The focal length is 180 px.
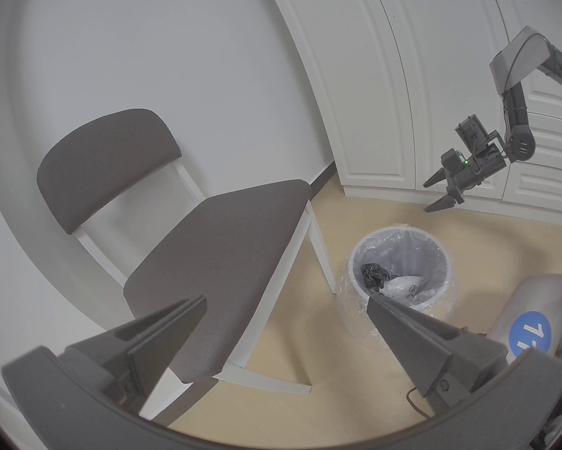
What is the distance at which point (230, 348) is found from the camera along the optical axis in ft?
0.54

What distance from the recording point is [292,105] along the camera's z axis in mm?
881

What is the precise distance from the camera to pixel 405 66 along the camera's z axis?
380 millimetres

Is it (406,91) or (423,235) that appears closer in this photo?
(423,235)

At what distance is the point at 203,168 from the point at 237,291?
1.902ft

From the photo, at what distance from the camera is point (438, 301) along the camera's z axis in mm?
255

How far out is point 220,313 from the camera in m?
0.18

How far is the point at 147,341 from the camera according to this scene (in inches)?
1.91

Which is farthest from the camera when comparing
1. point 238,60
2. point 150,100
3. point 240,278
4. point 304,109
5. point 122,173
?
point 304,109

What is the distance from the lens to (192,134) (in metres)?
0.57

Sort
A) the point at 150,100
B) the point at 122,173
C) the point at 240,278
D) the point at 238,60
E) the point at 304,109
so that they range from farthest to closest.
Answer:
the point at 304,109, the point at 238,60, the point at 150,100, the point at 122,173, the point at 240,278

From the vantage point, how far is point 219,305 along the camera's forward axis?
0.638ft

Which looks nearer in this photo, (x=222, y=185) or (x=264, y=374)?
(x=264, y=374)

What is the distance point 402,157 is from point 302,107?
2.153 feet

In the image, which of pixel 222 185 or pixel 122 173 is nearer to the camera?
pixel 122 173

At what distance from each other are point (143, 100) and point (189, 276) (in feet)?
1.99

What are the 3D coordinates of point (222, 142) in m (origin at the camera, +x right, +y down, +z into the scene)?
(-0.242, -0.334, 0.662)

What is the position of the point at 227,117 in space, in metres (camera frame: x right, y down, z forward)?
(-0.226, -0.447, 0.649)

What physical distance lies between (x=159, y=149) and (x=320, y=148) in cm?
99.0

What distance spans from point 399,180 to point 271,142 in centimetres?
64.8

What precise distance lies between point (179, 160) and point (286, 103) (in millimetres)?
680

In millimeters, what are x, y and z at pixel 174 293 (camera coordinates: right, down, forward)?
(-159, 105, 238)

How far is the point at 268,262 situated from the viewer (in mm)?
231
